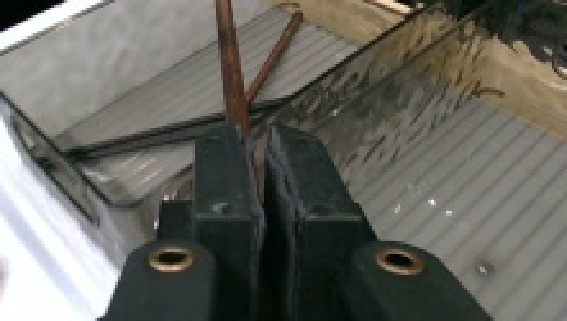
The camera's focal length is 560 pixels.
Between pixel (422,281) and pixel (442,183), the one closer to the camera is pixel (422,281).
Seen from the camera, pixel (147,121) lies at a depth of thirty-seven centimetres.
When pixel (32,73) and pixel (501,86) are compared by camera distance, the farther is pixel (501,86).
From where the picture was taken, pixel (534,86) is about thirty-six centimetres away.
